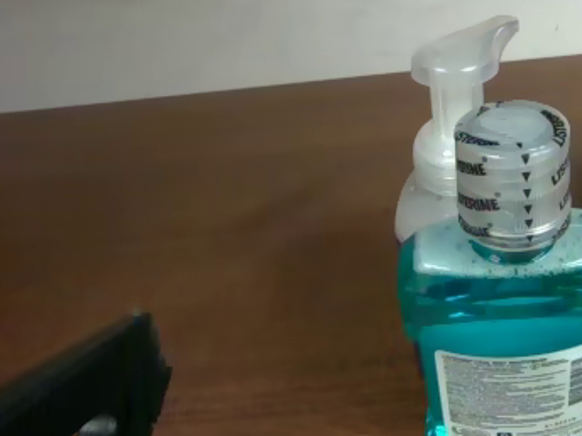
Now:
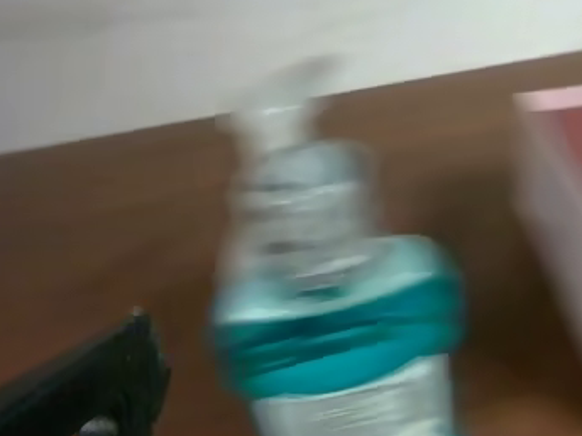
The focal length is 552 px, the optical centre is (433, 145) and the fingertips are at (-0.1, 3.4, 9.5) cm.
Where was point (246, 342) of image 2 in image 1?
[432, 291]
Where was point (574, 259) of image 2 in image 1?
out of view
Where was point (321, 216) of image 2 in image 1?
[529, 177]
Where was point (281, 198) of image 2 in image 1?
[493, 153]
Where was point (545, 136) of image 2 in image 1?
out of view
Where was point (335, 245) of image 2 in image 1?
[536, 209]
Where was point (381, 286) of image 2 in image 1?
[572, 258]
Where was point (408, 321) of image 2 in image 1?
out of view
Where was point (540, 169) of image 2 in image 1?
out of view
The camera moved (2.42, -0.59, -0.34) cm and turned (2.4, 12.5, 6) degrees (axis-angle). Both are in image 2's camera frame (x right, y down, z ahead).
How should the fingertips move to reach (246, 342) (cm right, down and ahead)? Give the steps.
Match in image 1: (432, 291)
Lens distortion: small
With the camera's turn undone = (432, 291) rotated by (-2.4, -12.5, -6) degrees = (326, 325)
Shift in x = 326 − 246 = 80 px
Pixels from centre = 326 − 433 = -107 px
Depth = (focal length × move right − pixels from centre × move ahead) ÷ shift = (552 × 2.42 − (-107) × (-0.34)) ÷ 80 = (1335.84 − 36.38) ÷ 80 = 1299.46 ÷ 80 = 16.2 cm
Right of the camera = (x − centre x) × depth ÷ focal length = (246 − 433) × 16.2 ÷ 552 = -5.5 cm
Down from the camera = (y − centre y) × depth ÷ focal length = (342 − 145) × 16.2 ÷ 552 = 5.8 cm
Offset = (right, down, depth) − fingertips = (-5.5, 5.8, 16.2) − (-0.1, 3.4, 9.5) = (-5.4, 2.4, 6.7) cm
Would closing now pinch that exact spot? no
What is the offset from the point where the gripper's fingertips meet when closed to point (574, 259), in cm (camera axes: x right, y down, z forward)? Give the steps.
Match in image 1: out of view, so can't triangulate
Depth by eye ≈ 29.4 cm
Right of the camera = (x − centre x) × depth ÷ focal length = (574 − 433) × 29.4 ÷ 552 = 7.5 cm
Down from the camera = (y − centre y) × depth ÷ focal length = (259 − 145) × 29.4 ÷ 552 = 6.1 cm
Offset = (right, down, depth) − fingertips = (7.5, 6.1, 29.4) − (-0.1, 3.4, 9.5) = (7.6, 2.7, 19.9) cm
Would closing now pinch that exact spot? no
